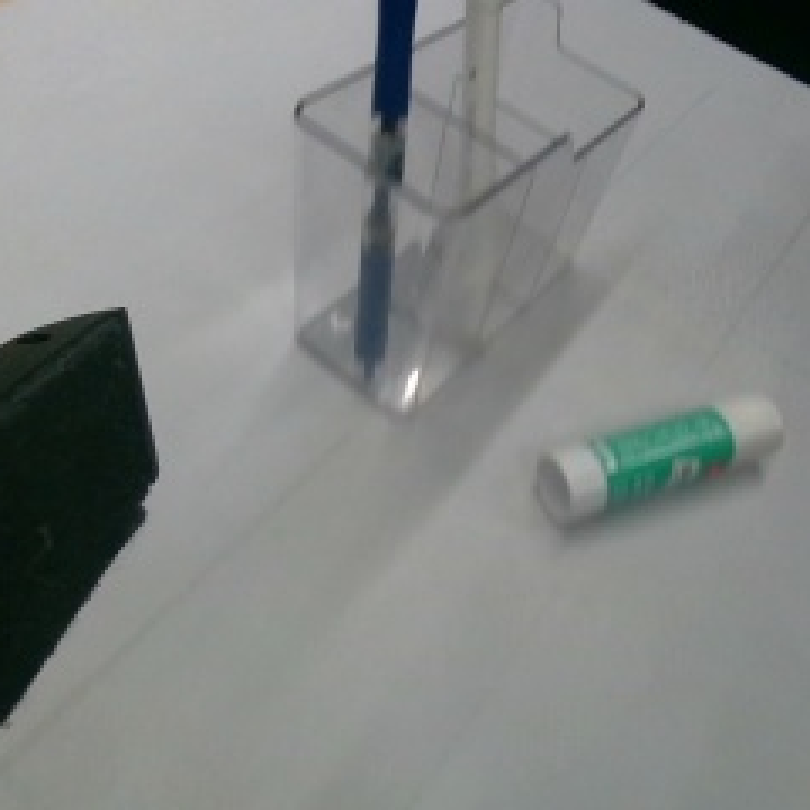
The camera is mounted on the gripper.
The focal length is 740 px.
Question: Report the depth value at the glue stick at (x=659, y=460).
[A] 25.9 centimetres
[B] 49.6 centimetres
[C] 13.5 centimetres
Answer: [A] 25.9 centimetres

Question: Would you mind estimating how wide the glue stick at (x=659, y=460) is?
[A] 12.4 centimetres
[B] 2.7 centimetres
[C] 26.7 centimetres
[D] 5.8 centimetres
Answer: [B] 2.7 centimetres

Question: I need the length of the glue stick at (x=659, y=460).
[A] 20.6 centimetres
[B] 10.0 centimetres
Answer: [B] 10.0 centimetres

